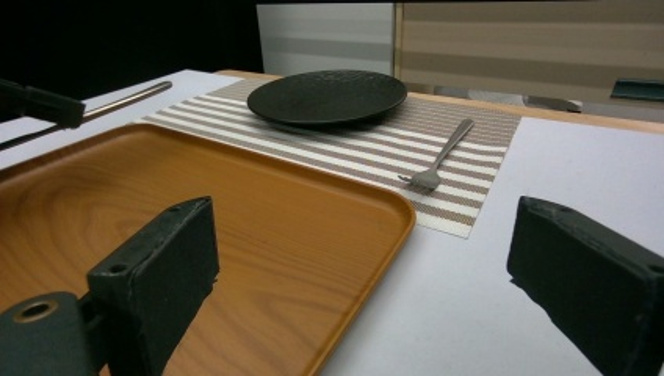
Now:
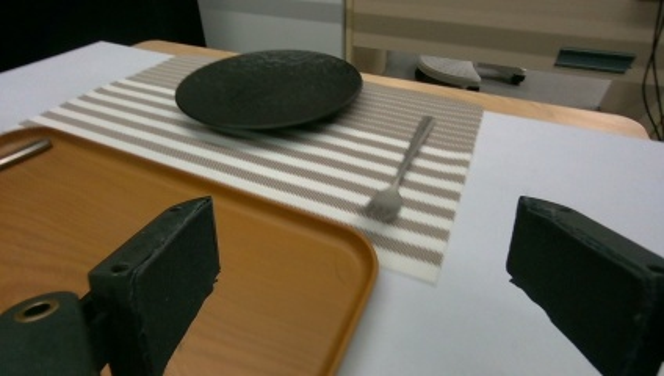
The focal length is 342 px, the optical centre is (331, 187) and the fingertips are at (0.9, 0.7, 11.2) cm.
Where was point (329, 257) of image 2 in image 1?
[374, 215]
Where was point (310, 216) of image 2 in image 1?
[360, 184]
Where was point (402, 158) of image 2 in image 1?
[441, 150]
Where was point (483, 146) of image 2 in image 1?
[519, 142]
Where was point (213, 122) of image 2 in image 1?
[277, 119]
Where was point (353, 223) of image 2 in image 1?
[396, 191]
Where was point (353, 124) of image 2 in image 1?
[398, 126]
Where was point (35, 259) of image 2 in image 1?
[141, 207]
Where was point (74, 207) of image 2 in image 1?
[168, 176]
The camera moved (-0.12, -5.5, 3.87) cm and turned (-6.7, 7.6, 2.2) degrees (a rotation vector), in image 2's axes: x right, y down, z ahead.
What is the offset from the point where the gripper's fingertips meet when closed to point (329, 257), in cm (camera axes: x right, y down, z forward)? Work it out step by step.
In image 1: (374, 215)
Lens distortion: small
Without the rotation = (374, 215) rotated by (6.7, -7.6, -2.2) degrees = (329, 174)
Parallax in y = 174 - 257 = -83 px
Pixels from centre = 174 - 187 = -13 px
Depth = (focal length * move down - pixels from centre * move ahead) / parallax = (342 * (-5.5) - (-13) * 3.87) / (-83) = (-1881 - (-50.31)) / (-83) = -1830.69 / (-83) = 22.1 cm
Right of the camera = (x - centre x) * depth / focal length = (329 - 331) * 22.1 / 342 = -0.1 cm
Down from the camera = (y - centre y) * depth / focal length = (257 - 187) * 22.1 / 342 = 4.5 cm
Offset = (right, down, depth) - fingertips = (-0.1, 4.5, 22.1) - (0.9, 0.7, 11.2) = (-1.0, 3.8, 10.9) cm
Between the fingers? no
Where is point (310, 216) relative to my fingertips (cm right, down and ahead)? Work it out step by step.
In image 1: (360, 184)
Lens distortion: small
Without the rotation = (360, 184) rotated by (6.7, -7.6, -2.2) degrees = (314, 144)
Parallax in y = 144 - 216 = -72 px
Pixels from centre = 144 - 187 = -43 px
Depth = (focal length * move down - pixels from centre * move ahead) / parallax = (342 * (-5.5) - (-43) * 3.87) / (-72) = (-1881 - (-166.41)) / (-72) = -1714.59 / (-72) = 23.8 cm
Right of the camera = (x - centre x) * depth / focal length = (310 - 331) * 23.8 / 342 = -1.5 cm
Down from the camera = (y - centre y) * depth / focal length = (216 - 187) * 23.8 / 342 = 2.0 cm
Offset = (right, down, depth) - fingertips = (-1.5, 2.0, 23.8) - (0.9, 0.7, 11.2) = (-2.4, 1.3, 12.6) cm
Between the fingers? no
